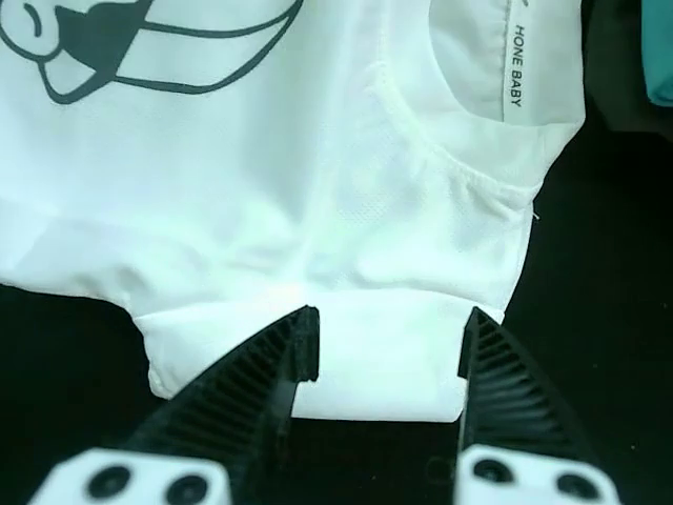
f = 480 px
From the camera, how far is the surface at column 178, row 185?

roughly 0.182 metres

Quick one: depth of the surface at column 385, row 58?

roughly 0.178 metres

What's the depth of the surface at column 267, row 219 in this frame?

roughly 0.178 metres

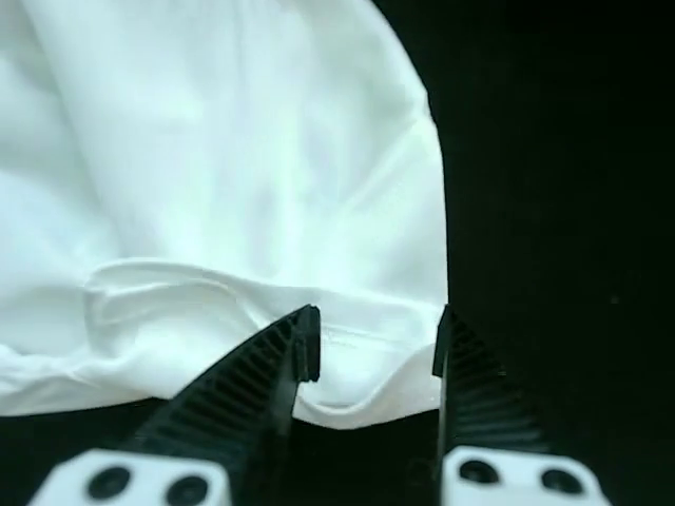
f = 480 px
From the camera, how far is the surface at column 216, row 454?

roughly 0.084 metres

Quick one: depth of the surface at column 480, row 119?

roughly 0.145 metres

What's the depth of the surface at column 115, row 423 in this frame?

roughly 0.161 metres

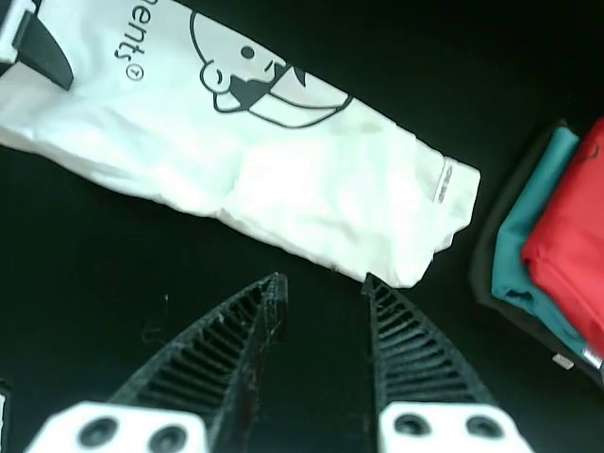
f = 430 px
From the camera, how far is the surface at column 586, row 426?

roughly 0.316 metres

Quick one: depth of the surface at column 592, row 25?

roughly 0.355 metres

What's the depth of the surface at column 169, row 416 in this frame?

roughly 0.075 metres

